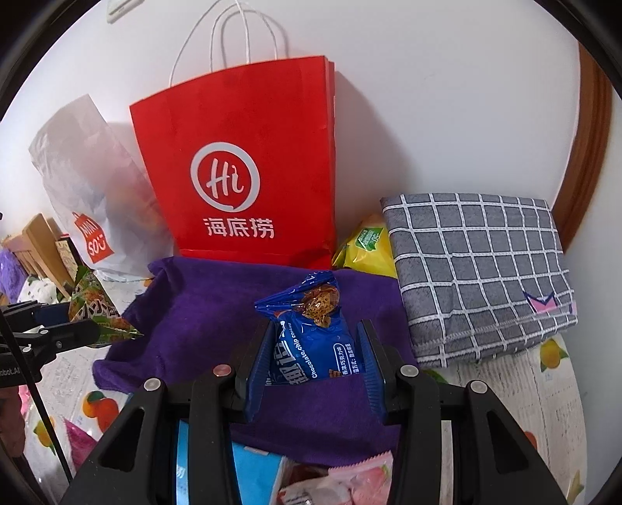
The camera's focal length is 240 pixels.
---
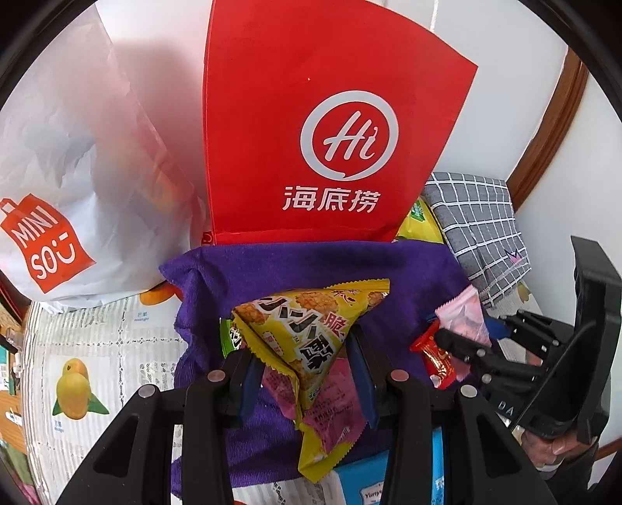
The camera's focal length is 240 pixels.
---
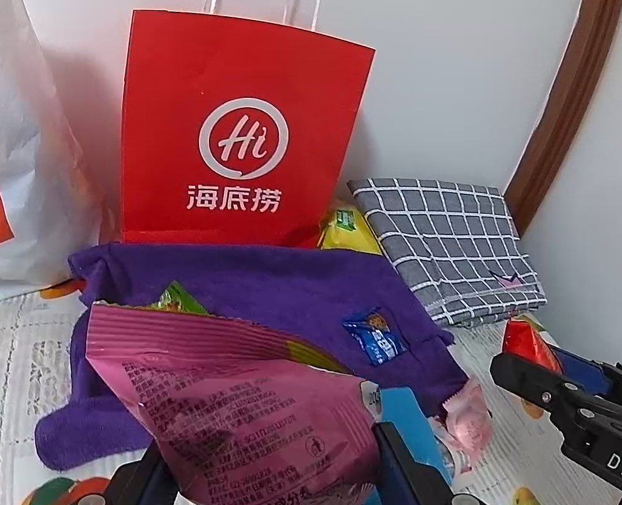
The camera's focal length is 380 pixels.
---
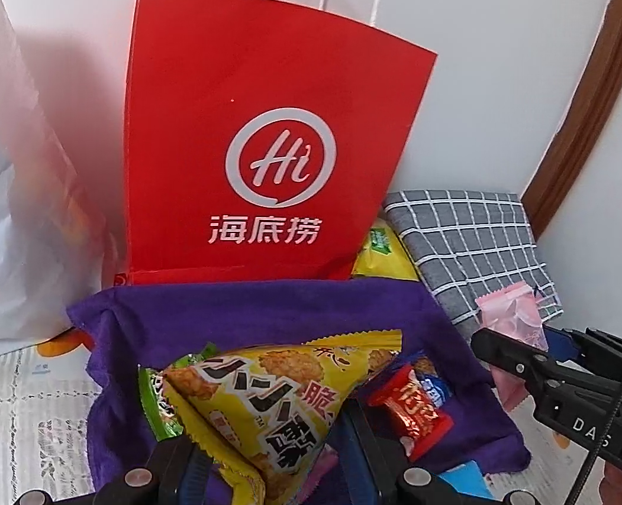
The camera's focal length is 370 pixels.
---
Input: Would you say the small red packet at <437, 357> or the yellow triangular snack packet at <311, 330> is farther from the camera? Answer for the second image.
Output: small red packet
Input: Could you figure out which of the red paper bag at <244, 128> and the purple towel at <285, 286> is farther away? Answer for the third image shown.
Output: purple towel
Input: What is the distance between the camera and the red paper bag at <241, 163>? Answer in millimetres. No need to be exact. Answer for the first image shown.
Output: 218
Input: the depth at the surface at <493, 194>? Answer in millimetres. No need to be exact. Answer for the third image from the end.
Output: 378
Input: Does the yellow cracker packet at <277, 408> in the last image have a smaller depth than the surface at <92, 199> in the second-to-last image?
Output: yes
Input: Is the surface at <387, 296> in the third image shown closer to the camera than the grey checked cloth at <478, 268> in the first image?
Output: no
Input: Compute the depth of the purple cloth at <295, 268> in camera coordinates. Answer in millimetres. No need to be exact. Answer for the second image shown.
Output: 255
